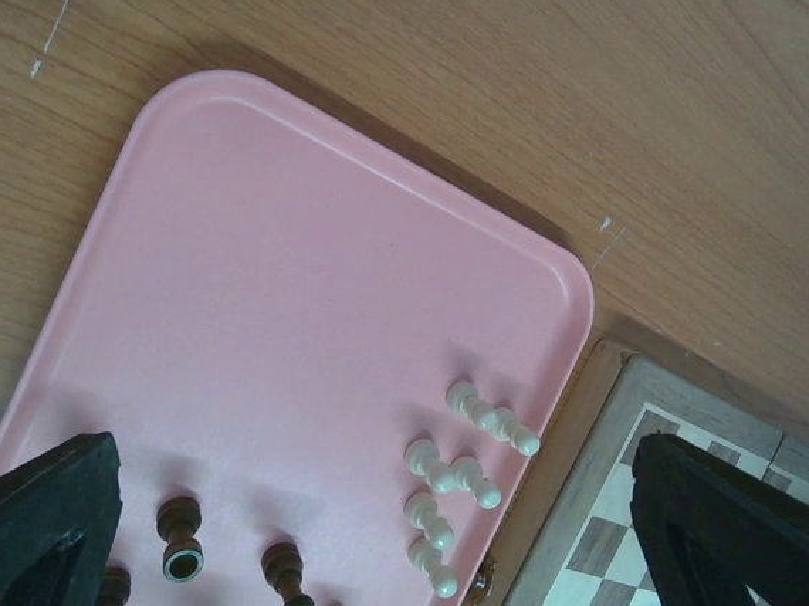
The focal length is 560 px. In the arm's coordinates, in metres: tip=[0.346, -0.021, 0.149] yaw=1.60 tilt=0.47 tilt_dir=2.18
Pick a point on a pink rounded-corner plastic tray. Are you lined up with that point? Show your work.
Pink rounded-corner plastic tray: pixel (281, 293)
Where the gripper would land: (244, 299)
Gap right in the image ~ 0.015 m
Gap up in the image ~ 0.002 m
Image right, in the arm's axes = (cos(yaw), sin(yaw)) = (cos(1.60), sin(1.60)) = (-0.029, 1.000)
Image up, in the arm's axes = (-sin(yaw), cos(yaw)) = (-1.000, -0.029)
Move = gap right * image right + gap up * image up = 0.015 * (-0.029, 1.000) + 0.002 * (-1.000, -0.029) = (-0.002, 0.015) m
Target = tip + move = (0.346, -0.021) + (-0.002, 0.015) = (0.344, -0.006) m
Distance to move = sqrt((-0.002)**2 + 0.015**2) = 0.015 m
Lined up (within 0.02 m)? 0.015 < 0.02, so yes
